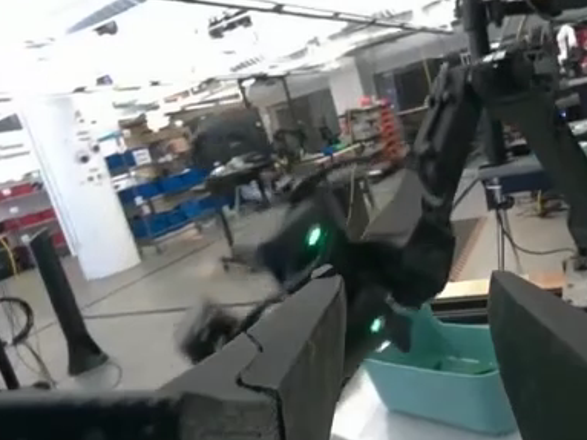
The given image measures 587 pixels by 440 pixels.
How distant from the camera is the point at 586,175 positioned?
52.7 cm

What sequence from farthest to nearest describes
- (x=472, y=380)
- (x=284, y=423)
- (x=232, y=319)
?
1. (x=472, y=380)
2. (x=232, y=319)
3. (x=284, y=423)

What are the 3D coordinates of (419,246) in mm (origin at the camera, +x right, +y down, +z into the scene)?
(100, 21, 383)

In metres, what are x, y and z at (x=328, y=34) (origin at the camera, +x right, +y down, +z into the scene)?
(0.387, -1.994, 5.279)

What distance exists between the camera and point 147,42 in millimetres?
5388

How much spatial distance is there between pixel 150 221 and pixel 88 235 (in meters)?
0.61

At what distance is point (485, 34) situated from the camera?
106.7 cm

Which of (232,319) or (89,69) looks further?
(89,69)

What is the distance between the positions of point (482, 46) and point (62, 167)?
16.633 feet

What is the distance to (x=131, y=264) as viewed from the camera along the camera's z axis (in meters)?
5.70

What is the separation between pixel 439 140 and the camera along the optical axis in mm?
427

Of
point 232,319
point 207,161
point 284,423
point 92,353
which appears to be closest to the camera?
point 284,423

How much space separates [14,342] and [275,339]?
3649 millimetres

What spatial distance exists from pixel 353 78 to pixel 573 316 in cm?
546.5

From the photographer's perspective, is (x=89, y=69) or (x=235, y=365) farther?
(x=89, y=69)

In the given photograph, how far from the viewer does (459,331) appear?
639 mm

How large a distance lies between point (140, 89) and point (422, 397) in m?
5.47

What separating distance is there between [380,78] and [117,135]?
2.86 metres

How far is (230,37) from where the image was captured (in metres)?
5.43

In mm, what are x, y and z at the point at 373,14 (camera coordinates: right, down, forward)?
(835, -2149, 5055)

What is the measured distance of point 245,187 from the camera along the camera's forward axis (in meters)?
4.58

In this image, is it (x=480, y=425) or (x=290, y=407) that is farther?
(x=480, y=425)

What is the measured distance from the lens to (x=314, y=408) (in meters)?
0.07
